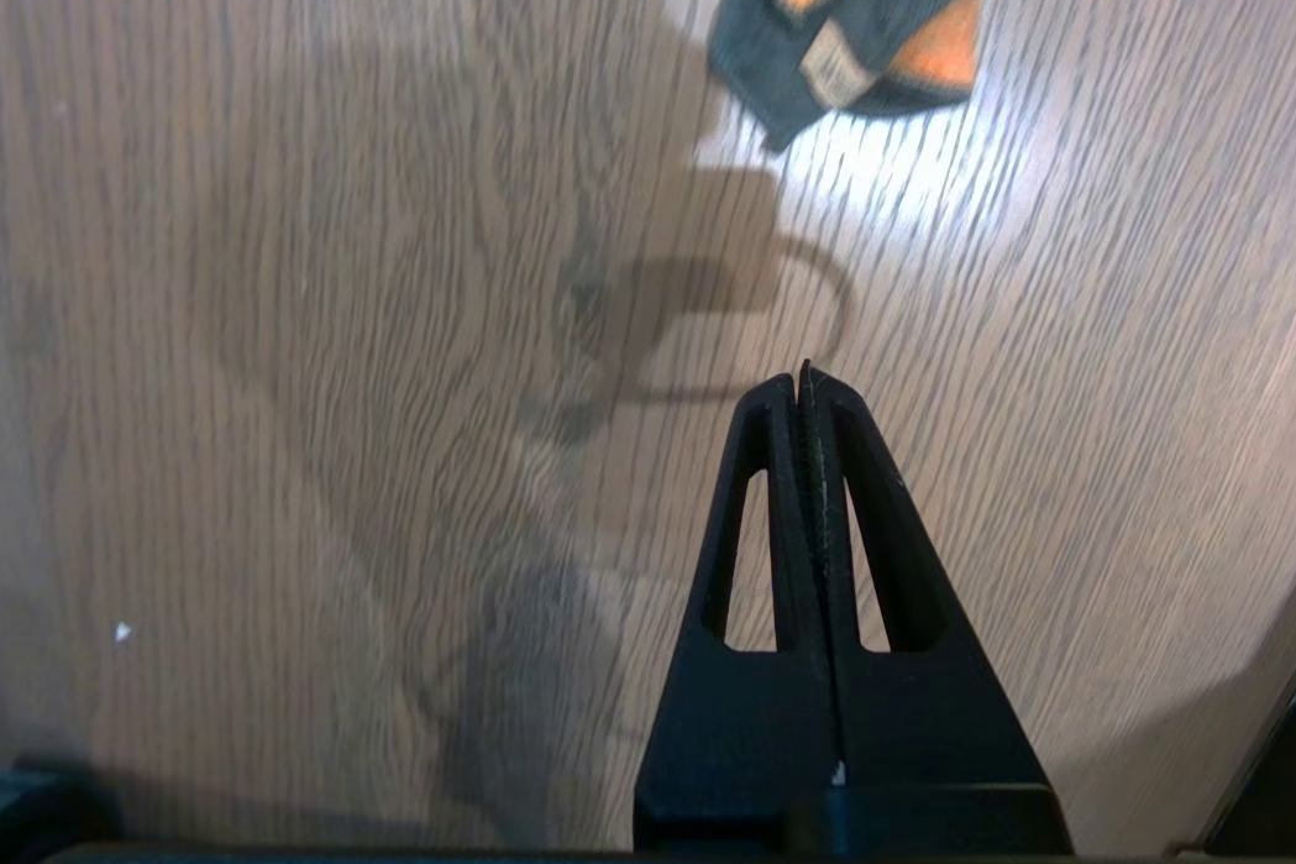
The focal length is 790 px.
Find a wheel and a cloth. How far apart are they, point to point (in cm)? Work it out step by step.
Wheel: at (20, 813), depth ~ 38.5 cm
Cloth: at (822, 47), depth ~ 27.1 cm
Offset in the image plane ~ 49.9 cm
Depth offset = 38.5 - 27.1 = 11.4 cm
Distance = sqrt(offset in the image plane**2 + depth offset**2) = sqrt(49.9**2 + 11.4**2) = 51.2 cm
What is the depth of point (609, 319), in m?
0.341
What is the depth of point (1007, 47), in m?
0.302
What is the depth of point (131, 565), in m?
0.386
